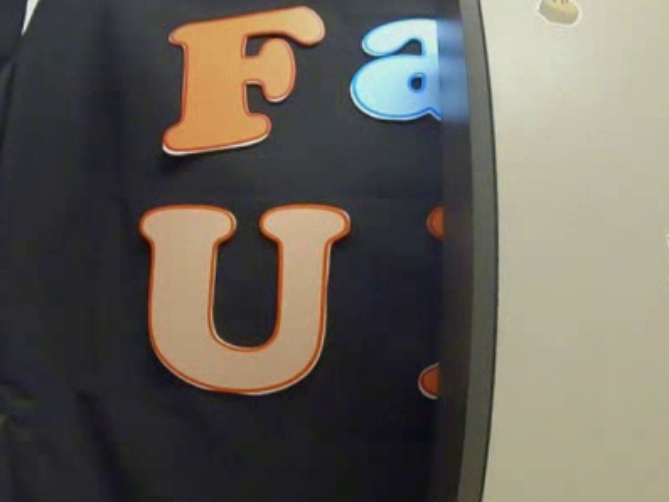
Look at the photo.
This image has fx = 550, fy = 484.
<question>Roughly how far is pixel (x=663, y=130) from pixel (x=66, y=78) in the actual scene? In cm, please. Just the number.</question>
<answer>103.6</answer>
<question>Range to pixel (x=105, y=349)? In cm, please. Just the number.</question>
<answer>87.8</answer>
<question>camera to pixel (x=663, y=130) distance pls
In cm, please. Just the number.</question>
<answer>35.8</answer>
